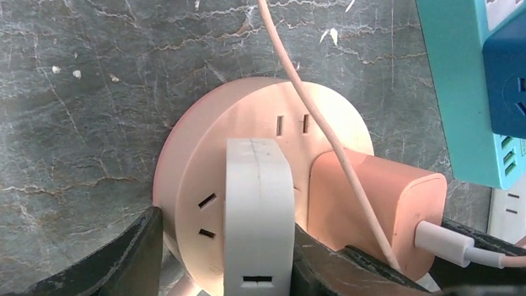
Say the power strip @ (x=458, y=67) is blown rightward. Does it drift toward the middle or the edge of the image?
the edge
Which side of the gripper, left or right, faces toward the plug in the camera image?
right
Should the photographer's focus distance for the adapter be set nearer or farther compared with that for the teal strip @ (x=453, y=93)?
nearer
Zoomed in at the top of this image and scrolling down, which of the adapter or the teal strip @ (x=453, y=93) comes into view first?
the teal strip
If we cropped this photo down to only its right half, would the power strip @ (x=458, y=67) still be in it?
yes
As the camera sees it, on which side, right or left, is the round socket free to be touched without a sideways swipe also catching the teal strip @ (x=453, y=93)?
left
